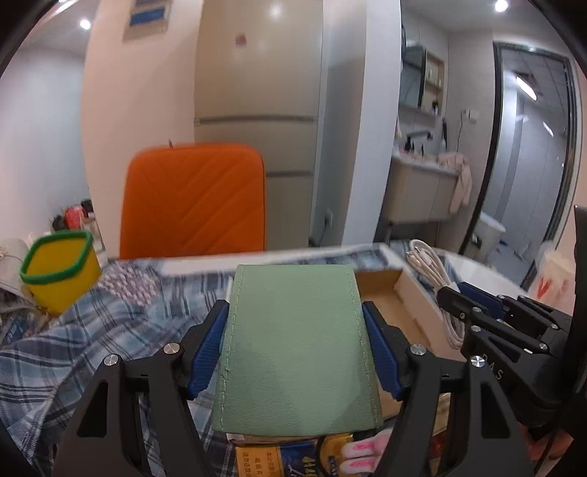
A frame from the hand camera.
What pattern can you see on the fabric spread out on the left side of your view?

The fabric has a plaid pattern of crossing lines.

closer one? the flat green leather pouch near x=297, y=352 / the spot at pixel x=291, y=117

flat green leather pouch near x=297, y=352

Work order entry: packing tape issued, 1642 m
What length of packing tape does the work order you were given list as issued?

The work order lists 1642 m of packing tape as issued.

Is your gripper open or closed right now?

Partly open, gripping an item

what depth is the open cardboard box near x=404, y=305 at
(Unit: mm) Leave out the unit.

286

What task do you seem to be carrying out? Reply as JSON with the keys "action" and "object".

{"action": "holding an item over or near an open box, perhaps to pack or unpack it", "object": "flat green item"}

